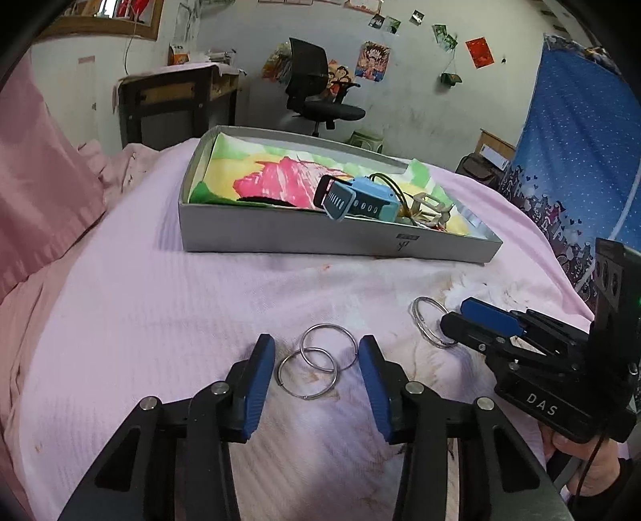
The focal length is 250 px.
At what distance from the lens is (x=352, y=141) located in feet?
5.830

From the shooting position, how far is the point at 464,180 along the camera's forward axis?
0.545 m

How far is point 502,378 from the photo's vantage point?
9.6cm

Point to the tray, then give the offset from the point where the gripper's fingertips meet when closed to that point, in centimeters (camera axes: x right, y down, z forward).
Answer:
(321, 240), offset (0.3, -6.1, 3.6)

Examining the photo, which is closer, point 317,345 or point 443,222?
point 317,345

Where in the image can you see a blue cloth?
(581, 132)

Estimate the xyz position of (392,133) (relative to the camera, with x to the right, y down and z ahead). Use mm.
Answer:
(697, -1354, 1922)

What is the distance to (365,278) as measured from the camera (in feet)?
0.538

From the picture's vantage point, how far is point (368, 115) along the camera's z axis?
1.777 meters

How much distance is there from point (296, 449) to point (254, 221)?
0.121 meters

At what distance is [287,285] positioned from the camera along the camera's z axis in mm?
143

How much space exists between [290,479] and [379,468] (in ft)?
0.117

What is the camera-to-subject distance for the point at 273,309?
129mm

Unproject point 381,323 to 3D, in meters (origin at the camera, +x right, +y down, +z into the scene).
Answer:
(0.038, 0.026, 0.140)

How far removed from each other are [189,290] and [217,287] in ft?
0.054

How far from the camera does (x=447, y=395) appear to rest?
0.114 m

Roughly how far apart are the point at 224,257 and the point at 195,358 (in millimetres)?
70

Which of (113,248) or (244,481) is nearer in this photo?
(244,481)

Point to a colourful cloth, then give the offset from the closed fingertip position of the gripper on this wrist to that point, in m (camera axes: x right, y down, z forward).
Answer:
[271, 177], offset (-0.050, -0.149, 0.125)

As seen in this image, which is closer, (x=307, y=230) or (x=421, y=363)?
(x=421, y=363)
